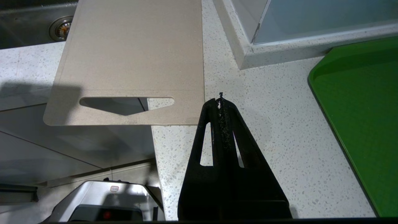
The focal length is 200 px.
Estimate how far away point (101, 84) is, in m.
0.329
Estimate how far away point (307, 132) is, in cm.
31.3
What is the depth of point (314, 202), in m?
0.271
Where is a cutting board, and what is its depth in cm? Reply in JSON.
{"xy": [134, 59], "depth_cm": 35.1}
